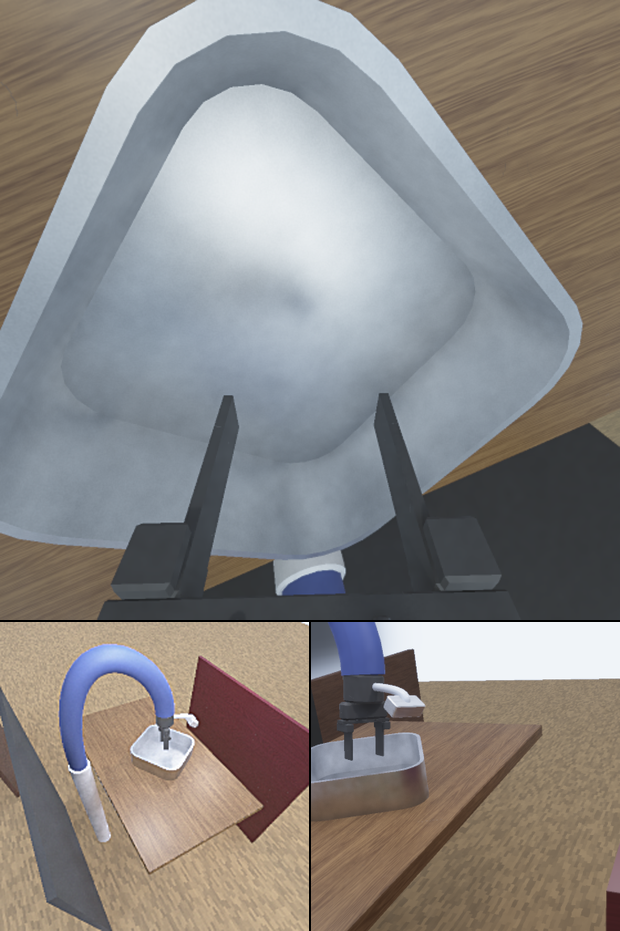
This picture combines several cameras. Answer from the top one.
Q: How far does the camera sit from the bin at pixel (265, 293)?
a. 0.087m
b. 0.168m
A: b.
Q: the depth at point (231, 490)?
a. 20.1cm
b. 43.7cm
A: a.
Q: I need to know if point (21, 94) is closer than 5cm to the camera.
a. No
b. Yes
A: a.
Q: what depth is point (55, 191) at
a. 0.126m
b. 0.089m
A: a.
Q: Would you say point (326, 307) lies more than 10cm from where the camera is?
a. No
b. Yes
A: b.
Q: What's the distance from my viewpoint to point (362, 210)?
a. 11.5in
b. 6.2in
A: b.
